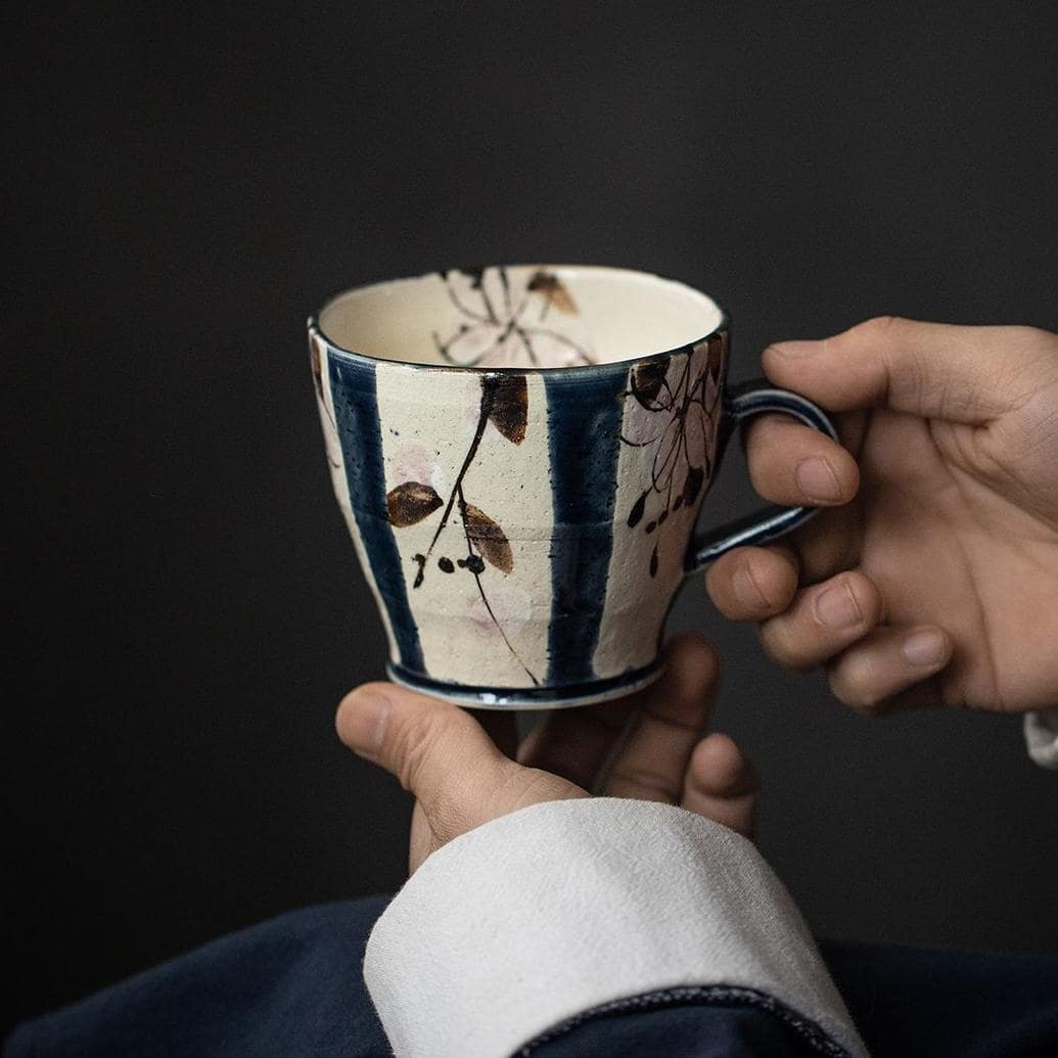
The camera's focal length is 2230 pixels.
Query: How much distance separates the camera from the mug rim at (537, 368) in cm? Roughly is fine.
Result: 46 cm, roughly.
Query: Determine whether the ceramic mug at (534, 469) is located at a distance greater than 62 cm from the camera. Return a boolean.
Result: False
Query: Less than 100 cm from the camera: is that where the surface at (102, 81) is? Return a boolean.
Result: True
Query: What distance separates the surface at (504, 600) from the camera in cm? Roughly is fine.
Result: Somewhere near 48 cm.
Query: In terms of distance from the camera, by what margin does the surface at (136, 93) exceed the surface at (995, 383) in cm? Roughly is fine.
Result: Depth difference is 14 cm.
Query: What is the Euclidean distance between the surface at (995, 383) and the surface at (504, 600) in cm? Roughly is fine.
Result: 14 cm
